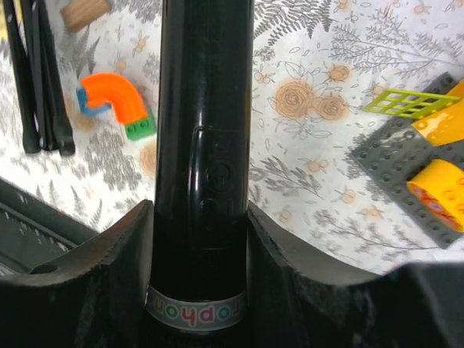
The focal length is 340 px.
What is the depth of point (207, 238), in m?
0.106
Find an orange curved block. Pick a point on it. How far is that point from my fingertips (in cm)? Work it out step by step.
Where the fingertips would meet: at (196, 207), depth ≈ 14.9 cm
Orange curved block: at (109, 88), depth ≈ 37.8 cm
Ahead = object depth - fingertip depth = 37.8 - 14.9 = 22.9 cm
Right of the fingertips ≈ -10.0 cm
Down from the fingertips ≈ -10.5 cm
Straight-line distance = √(ahead² + right² + down²) = √(22.9² + (-10.0)² + (-10.5)²) = 27.1 cm
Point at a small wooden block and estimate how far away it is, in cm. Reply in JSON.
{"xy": [84, 10], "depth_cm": 41.6}
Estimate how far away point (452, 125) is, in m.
0.281
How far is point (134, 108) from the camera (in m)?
0.372
